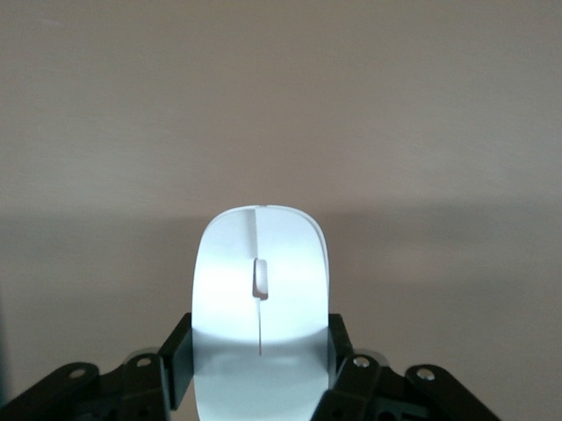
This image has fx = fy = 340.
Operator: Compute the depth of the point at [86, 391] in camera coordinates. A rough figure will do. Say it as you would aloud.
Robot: ten centimetres
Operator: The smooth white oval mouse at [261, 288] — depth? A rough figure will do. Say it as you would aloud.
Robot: fifteen centimetres
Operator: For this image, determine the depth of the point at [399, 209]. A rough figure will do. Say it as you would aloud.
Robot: twenty-four centimetres
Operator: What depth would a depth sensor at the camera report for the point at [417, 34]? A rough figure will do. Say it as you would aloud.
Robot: twenty-three centimetres
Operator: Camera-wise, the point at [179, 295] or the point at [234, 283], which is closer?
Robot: the point at [234, 283]
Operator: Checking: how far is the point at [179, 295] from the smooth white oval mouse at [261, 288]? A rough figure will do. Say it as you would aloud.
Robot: eleven centimetres
